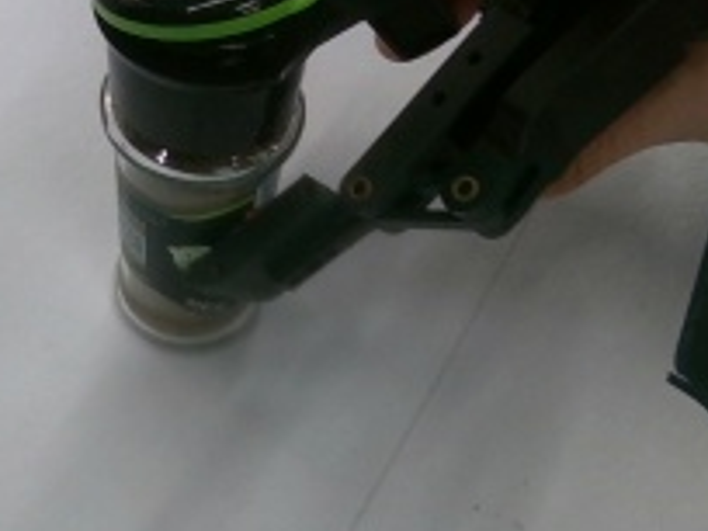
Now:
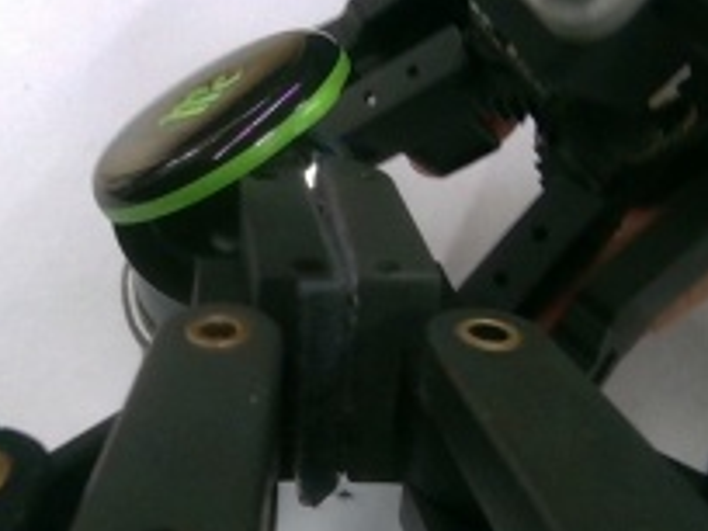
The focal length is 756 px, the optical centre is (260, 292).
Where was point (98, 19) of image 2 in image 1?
out of view
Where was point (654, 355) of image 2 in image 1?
[601, 255]
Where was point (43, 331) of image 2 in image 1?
[29, 196]
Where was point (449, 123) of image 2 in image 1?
out of view
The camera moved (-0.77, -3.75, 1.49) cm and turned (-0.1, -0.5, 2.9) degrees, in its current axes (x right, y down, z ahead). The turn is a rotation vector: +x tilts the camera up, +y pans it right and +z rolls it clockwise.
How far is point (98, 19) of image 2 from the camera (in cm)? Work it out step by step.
Same point in image 1: out of view, so can't triangulate
Depth ~ 28.5 cm
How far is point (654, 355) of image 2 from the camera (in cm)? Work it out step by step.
Same point in image 1: (601, 255)
Lens distortion: small
Without the rotation = (601, 255) rotated by (0.1, 0.5, -2.9) degrees = (607, 236)
Disparity in y = 236 - 355 = -119 px
Pixels from centre = 236 - 292 = -56 px
Depth = (focal length * move down - pixels from centre * move ahead) / disparity = (756 * (-3.75) - (-56) * 1.49) / (-119) = (-2835 - (-83.44)) / (-119) = -2751.56 / (-119) = 23.1 cm
